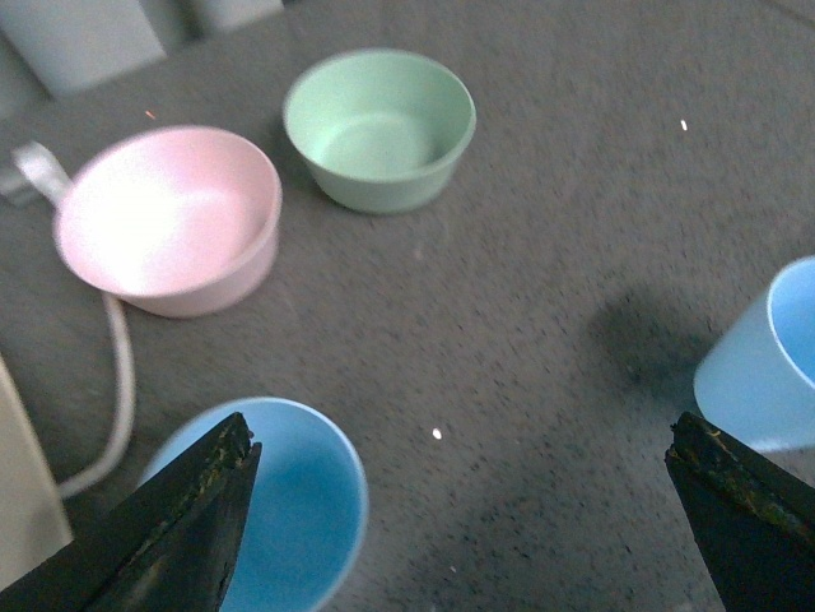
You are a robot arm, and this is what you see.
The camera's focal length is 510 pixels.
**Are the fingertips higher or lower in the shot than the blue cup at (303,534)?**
higher

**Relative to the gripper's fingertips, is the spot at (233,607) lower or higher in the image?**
lower

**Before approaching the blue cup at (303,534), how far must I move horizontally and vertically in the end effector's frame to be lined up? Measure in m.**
left 0.059, then down 0.142

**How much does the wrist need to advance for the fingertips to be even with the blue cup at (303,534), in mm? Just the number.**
75

